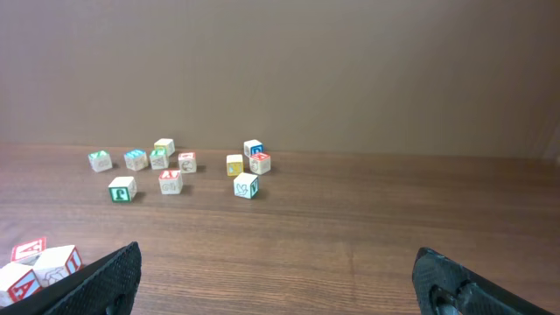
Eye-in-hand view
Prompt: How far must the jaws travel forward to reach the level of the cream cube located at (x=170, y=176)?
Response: Close to 344 mm.

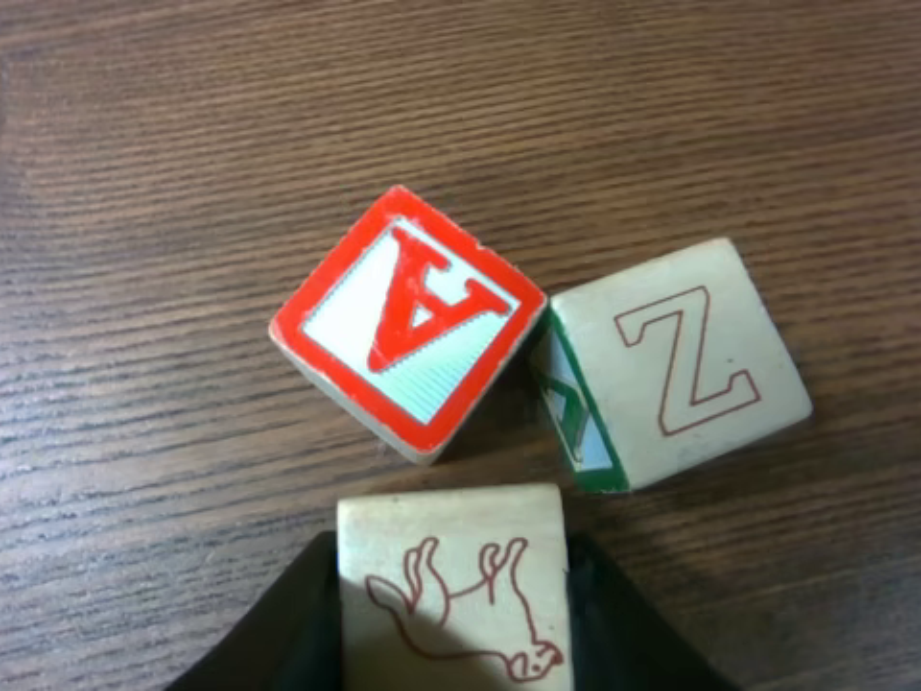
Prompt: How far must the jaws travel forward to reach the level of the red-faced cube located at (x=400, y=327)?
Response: Close to 10 mm.

